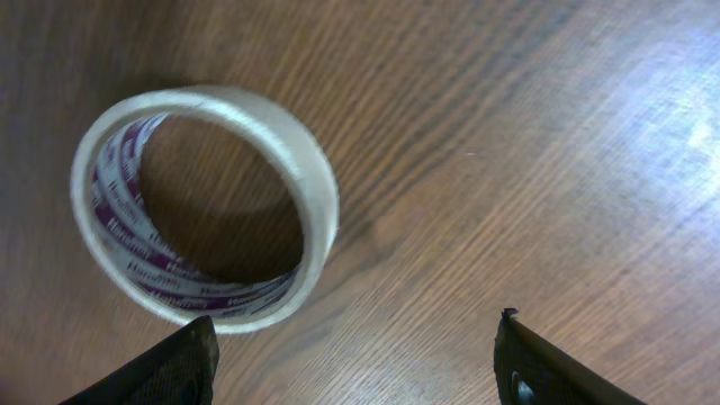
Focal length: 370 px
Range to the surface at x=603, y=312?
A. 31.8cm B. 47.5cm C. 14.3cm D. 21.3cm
C

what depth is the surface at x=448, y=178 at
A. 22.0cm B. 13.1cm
B

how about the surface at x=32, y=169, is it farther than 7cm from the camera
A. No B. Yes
B

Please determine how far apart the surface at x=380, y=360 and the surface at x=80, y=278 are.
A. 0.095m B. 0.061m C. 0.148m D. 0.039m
C

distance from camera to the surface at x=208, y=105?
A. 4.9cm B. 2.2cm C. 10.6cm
C

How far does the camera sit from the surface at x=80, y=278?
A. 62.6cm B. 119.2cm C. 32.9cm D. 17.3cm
D

